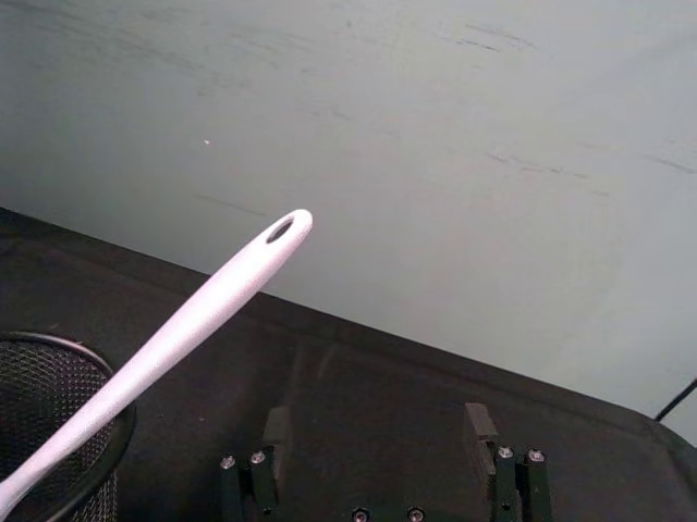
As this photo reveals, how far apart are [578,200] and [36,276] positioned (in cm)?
65.6

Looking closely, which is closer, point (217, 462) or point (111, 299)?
point (217, 462)

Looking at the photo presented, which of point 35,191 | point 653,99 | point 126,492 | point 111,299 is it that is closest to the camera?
point 126,492

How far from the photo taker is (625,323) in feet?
2.253

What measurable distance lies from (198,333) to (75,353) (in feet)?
0.257

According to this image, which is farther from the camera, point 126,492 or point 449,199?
point 449,199

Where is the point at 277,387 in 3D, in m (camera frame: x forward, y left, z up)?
(0.305, 0.050, -0.090)

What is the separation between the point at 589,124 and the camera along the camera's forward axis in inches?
22.73

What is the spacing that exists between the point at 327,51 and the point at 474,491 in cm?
55.5

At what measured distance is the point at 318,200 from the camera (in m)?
0.685

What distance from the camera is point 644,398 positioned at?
74.2 centimetres

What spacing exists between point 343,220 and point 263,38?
0.943 feet

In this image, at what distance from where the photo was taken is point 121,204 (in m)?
0.749

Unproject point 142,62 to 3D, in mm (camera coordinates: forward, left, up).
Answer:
(642, 311, 301)

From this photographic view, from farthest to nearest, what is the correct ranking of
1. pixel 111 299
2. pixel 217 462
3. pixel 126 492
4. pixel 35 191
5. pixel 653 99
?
pixel 35 191 → pixel 653 99 → pixel 111 299 → pixel 217 462 → pixel 126 492

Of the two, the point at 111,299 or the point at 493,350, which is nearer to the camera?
the point at 111,299

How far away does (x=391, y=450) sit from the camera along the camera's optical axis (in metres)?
0.286

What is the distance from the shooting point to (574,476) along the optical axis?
307mm

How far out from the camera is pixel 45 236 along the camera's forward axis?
0.383 meters

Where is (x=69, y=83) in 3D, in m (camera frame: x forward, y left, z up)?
(0.676, 0.444, 0.284)

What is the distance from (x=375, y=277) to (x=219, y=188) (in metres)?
0.297

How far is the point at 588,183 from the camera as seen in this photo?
60.8 centimetres

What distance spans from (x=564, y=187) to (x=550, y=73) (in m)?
0.159
